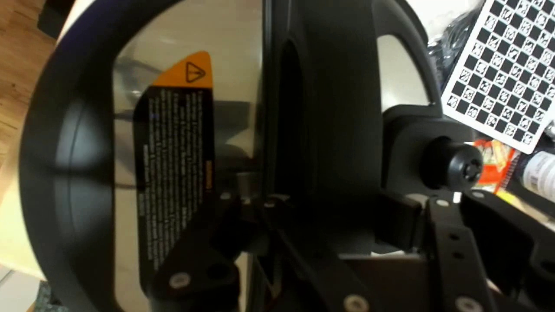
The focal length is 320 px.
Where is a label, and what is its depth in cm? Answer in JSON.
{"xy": [538, 177], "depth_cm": 51.2}
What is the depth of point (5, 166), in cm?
46.6
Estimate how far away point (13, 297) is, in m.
1.125
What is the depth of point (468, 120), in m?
0.479
